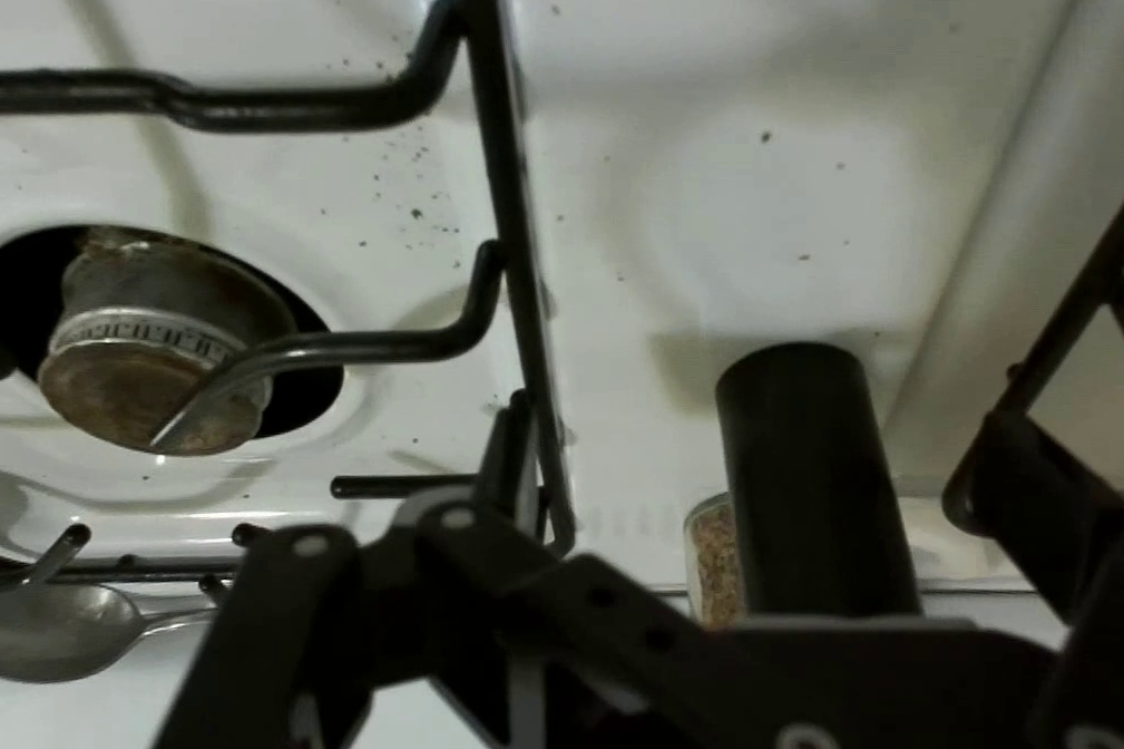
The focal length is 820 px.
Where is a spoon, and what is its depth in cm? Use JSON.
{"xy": [40, 634], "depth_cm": 30.6}
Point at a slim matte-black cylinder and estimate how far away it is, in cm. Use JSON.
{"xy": [822, 547], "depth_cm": 18.4}
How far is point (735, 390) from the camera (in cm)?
21.7
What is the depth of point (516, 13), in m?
0.147
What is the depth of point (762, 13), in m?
0.147
